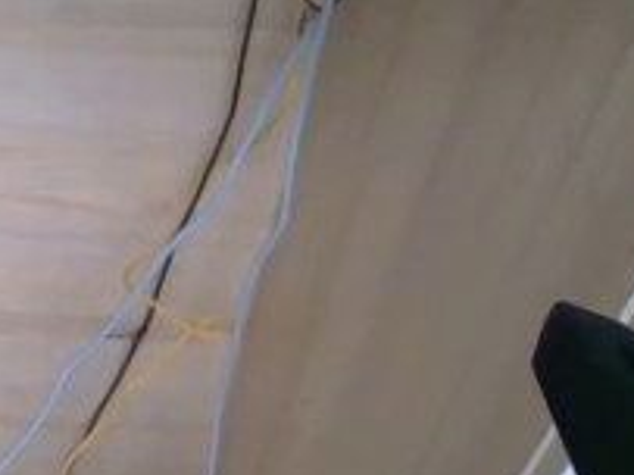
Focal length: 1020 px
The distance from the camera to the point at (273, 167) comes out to 934 mm.
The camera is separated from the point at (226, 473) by 1102 mm.
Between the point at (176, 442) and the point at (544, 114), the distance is 718 mm.
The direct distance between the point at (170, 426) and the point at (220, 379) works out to 88 mm.
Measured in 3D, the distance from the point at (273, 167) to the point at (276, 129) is 44 mm.
